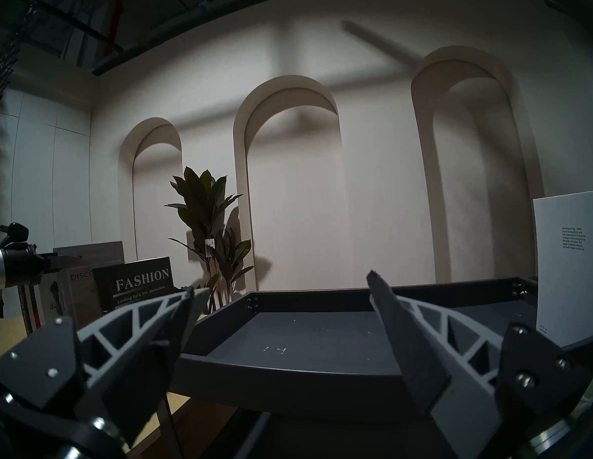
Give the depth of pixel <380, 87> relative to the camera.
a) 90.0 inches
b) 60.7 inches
b)
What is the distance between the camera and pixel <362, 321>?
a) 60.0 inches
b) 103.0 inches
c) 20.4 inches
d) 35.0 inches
c)
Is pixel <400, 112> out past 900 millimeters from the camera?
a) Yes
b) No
a)
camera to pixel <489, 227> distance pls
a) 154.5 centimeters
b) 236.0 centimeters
a)
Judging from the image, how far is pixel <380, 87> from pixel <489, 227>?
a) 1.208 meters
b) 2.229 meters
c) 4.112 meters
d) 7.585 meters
a)
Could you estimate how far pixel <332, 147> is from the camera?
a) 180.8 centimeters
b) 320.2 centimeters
a)
